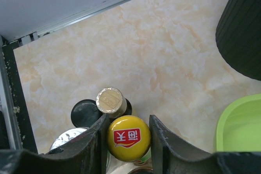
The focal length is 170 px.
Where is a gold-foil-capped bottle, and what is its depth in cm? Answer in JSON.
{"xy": [110, 99], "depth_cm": 16.8}
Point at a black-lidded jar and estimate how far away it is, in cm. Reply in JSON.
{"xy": [84, 112], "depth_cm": 21.5}
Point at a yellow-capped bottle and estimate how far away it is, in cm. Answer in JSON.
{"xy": [129, 137], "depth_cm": 11.8}
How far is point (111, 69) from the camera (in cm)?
34.6
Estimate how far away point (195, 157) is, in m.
0.06
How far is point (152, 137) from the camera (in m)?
0.12
